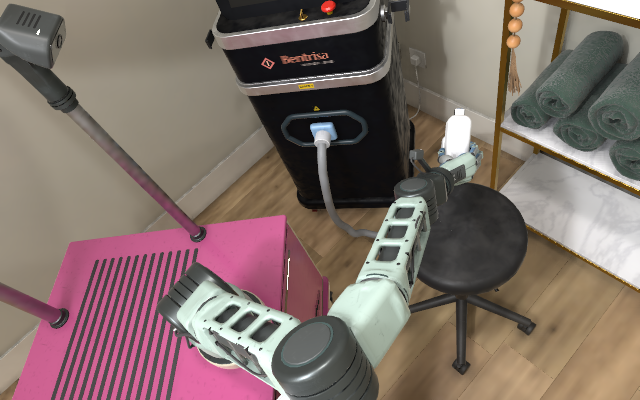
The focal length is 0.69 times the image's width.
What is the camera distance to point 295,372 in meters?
0.53

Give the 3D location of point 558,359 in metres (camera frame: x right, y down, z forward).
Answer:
(0.774, 0.518, 1.457)

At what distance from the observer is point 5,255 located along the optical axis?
5.418ft

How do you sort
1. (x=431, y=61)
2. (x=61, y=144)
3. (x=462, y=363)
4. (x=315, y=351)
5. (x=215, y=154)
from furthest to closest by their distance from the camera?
(x=215, y=154) → (x=431, y=61) → (x=61, y=144) → (x=462, y=363) → (x=315, y=351)

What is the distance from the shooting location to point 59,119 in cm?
153.9

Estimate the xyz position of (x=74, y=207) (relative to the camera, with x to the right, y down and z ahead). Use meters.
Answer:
(-0.953, 0.029, 1.742)

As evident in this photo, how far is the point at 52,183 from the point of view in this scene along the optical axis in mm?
1635

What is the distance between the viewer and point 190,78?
1.80 m

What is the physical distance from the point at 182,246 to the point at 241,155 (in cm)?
93.6

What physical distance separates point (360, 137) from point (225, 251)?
0.58 meters

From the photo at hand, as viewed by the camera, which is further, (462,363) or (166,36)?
(166,36)

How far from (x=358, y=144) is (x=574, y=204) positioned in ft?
2.63

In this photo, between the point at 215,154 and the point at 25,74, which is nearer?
the point at 25,74

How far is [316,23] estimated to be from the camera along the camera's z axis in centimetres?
115.3

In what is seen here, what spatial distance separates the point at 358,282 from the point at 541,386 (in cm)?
110.2

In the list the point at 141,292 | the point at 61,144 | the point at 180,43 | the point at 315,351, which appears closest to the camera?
the point at 315,351

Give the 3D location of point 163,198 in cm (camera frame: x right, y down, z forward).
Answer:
(-40.2, -0.4, 115.1)

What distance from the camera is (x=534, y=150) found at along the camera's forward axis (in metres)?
1.74

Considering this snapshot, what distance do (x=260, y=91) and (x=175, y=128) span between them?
2.143 ft

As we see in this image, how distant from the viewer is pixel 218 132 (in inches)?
80.23

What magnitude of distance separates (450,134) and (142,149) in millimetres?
1300

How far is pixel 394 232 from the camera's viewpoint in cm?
76.8
